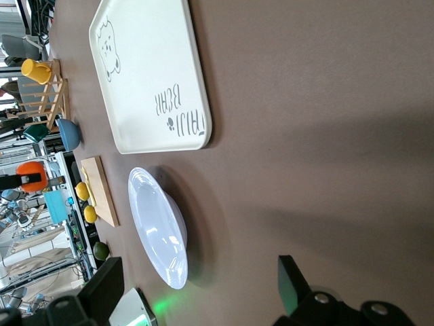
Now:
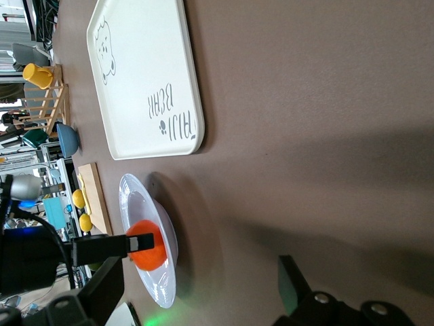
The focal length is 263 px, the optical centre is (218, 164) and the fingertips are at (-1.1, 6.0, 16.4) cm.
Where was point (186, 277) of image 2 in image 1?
[195, 260]
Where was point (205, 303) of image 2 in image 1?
[215, 284]
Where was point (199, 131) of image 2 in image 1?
[207, 128]
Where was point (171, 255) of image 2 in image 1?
[182, 241]
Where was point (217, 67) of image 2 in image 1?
[223, 70]
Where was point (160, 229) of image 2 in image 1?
[170, 218]
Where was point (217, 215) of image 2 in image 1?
[225, 204]
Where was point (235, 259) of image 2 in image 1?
[243, 242]
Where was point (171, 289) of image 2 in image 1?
[183, 272]
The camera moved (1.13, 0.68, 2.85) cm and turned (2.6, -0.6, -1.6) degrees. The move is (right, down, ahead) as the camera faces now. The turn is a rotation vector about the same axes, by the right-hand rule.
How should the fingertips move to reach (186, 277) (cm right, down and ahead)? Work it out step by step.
Same point in image 1: (195, 260)
Lens distortion: small
Without the rotation = (195, 260) rotated by (-2.6, 0.6, 1.6) degrees = (195, 273)
Disparity in x = 195 − 186 = 9 px, too small to triangulate
Depth by eye ≈ 39.3 cm
Right of the camera = (x − centre x) × depth ÷ focal length = (186 − 218) × 39.3 ÷ 263 = -4.8 cm
Down from the camera = (y − centre y) × depth ÷ focal length = (277 − 164) × 39.3 ÷ 263 = 16.9 cm
Offset = (right, down, depth) − fingertips = (-4.8, 16.9, 39.3) − (-1.1, 6.0, 16.4) = (-3.7, 10.9, 22.9) cm
If I closed now, would that point be between the fingertips? no
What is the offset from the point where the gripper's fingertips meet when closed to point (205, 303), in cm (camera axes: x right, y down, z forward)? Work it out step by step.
Same point in image 1: (215, 284)
Lens distortion: small
Without the rotation = (215, 284) rotated by (-2.6, 0.6, 1.6) degrees = (214, 299)
Disparity in x = 214 − 205 = 9 px, too small to triangulate
Depth by eye ≈ 35.8 cm
Right of the camera ≈ -1.8 cm
Down from the camera ≈ 19.2 cm
Offset = (right, down, depth) − fingertips = (-1.8, 19.2, 35.8) − (-1.1, 6.0, 16.4) = (-0.7, 13.2, 19.4) cm
If I closed now, would that point be between the fingertips? no
